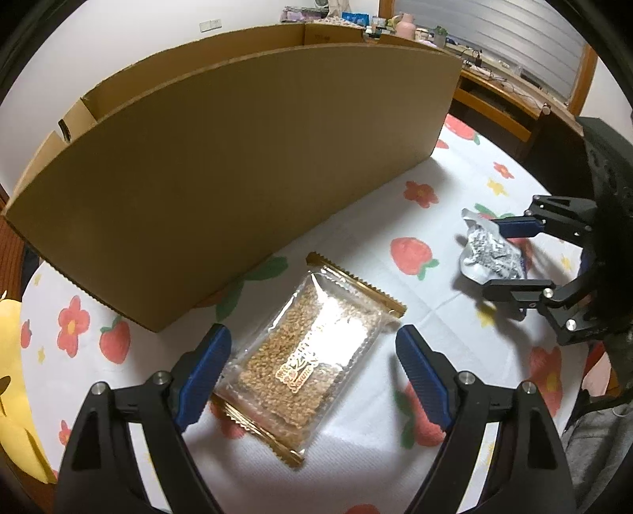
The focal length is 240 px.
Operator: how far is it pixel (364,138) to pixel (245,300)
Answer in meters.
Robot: 0.124
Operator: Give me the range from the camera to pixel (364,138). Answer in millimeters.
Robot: 130
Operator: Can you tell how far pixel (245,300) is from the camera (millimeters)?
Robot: 147
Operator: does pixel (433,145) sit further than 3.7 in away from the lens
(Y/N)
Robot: Y
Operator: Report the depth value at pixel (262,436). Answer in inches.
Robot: 3.9
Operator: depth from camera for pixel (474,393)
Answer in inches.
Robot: 2.4
